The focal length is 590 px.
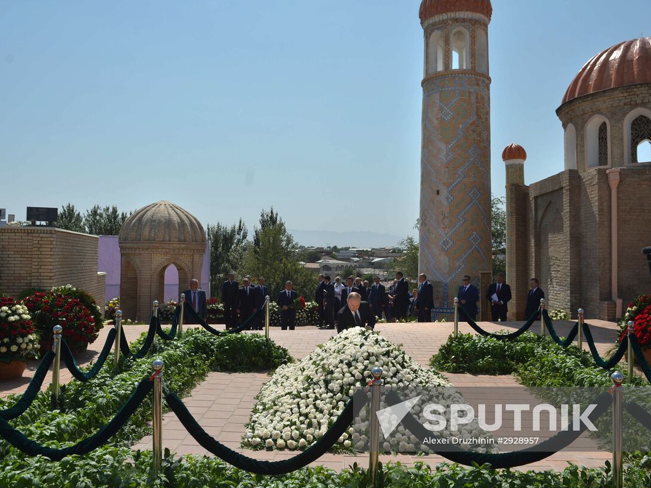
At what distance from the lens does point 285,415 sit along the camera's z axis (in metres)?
5.66

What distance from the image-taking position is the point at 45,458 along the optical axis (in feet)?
13.0

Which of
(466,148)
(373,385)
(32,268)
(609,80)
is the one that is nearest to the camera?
(373,385)

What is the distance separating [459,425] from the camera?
554 cm

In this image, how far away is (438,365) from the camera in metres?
9.11

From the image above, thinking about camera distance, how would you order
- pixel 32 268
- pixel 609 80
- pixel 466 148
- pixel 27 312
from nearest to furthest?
1. pixel 27 312
2. pixel 32 268
3. pixel 609 80
4. pixel 466 148

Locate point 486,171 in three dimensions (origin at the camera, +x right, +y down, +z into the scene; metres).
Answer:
(5.27, -2.38, 19.36)

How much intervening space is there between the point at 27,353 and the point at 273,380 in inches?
126

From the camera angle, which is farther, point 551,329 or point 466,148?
point 466,148

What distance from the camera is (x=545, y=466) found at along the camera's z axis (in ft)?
15.8

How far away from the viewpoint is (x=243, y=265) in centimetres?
3524

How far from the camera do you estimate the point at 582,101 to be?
16.6 m

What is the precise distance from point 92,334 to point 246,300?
4222mm

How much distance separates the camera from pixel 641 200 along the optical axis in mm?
14269

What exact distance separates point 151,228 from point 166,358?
52.6 feet

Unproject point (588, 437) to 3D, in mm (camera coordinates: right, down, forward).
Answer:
(2509, 1842, 5710)

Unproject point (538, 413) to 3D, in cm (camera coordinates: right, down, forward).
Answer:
(233, 186, 656)

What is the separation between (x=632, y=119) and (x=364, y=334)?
1266 centimetres

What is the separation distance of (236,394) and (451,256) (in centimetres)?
1276

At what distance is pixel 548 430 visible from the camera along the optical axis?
5857mm

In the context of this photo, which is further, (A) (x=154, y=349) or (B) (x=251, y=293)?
(B) (x=251, y=293)

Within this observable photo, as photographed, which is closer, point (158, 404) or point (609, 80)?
point (158, 404)

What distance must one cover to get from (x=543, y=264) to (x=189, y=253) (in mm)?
12994
